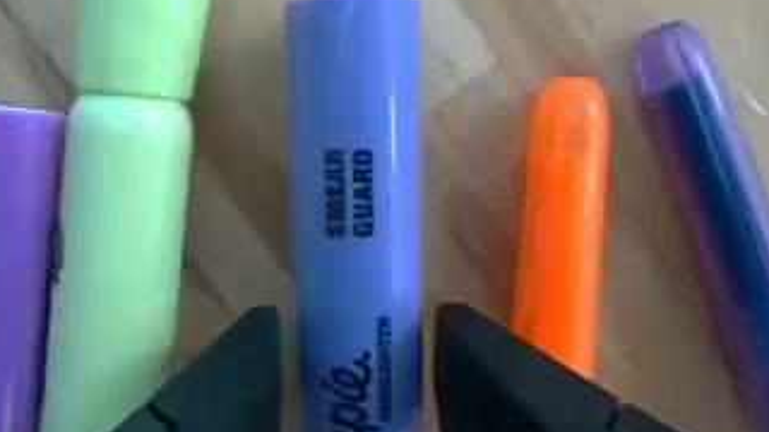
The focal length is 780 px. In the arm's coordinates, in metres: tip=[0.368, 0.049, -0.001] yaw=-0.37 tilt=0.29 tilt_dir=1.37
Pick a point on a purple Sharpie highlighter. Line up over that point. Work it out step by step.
Purple Sharpie highlighter: pixel (352, 289)
Where the gripper would land: (365, 335)
Offset right in the image ≈ -0.002 m
Offset up in the image ≈ 0.009 m
Image right, in the arm's axes = (cos(yaw), sin(yaw)) = (cos(-0.37), sin(-0.37)) = (0.932, -0.362)
Image up, in the arm's axes = (-sin(yaw), cos(yaw)) = (0.362, 0.932)
Move = offset right · image right + offset up · image up = -0.002 · (0.932, -0.362) + 0.009 · (0.362, 0.932) = (0.001, 0.009) m
Goal = tip + move = (0.368, 0.049) + (0.001, 0.009) = (0.369, 0.058) m
Distance to move = √(0.001² + 0.009²) = 0.009 m
Lined up already (within 0.02 m)? 0.009 < 0.02, so yes
